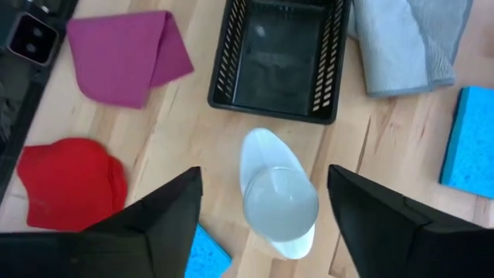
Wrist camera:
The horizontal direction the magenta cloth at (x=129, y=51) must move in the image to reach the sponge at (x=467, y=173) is right.
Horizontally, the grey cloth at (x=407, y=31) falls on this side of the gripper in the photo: right
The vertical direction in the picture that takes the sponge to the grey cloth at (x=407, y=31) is up.
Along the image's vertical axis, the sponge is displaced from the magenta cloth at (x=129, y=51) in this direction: down.
